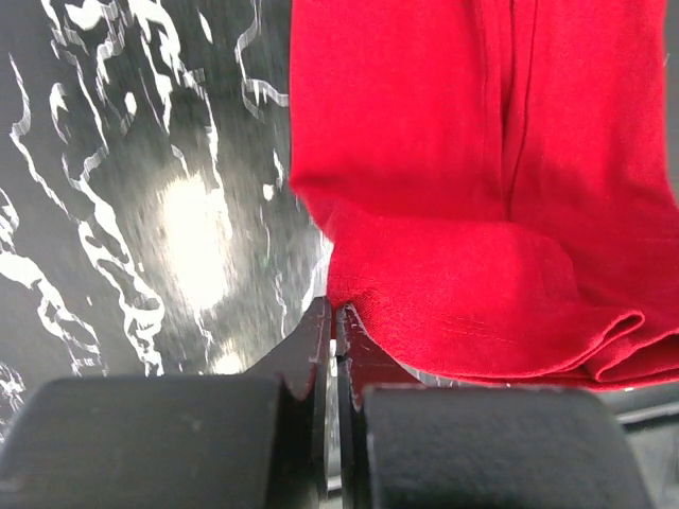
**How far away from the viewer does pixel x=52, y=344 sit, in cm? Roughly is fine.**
about 26 centimetres

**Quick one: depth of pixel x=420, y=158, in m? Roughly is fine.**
about 0.25 metres

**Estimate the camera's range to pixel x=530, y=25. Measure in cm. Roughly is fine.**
about 24 centimetres

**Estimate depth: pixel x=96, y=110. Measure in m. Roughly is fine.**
about 0.23 metres

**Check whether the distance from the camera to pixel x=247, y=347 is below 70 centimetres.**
yes

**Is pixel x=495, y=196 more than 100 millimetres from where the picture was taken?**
yes

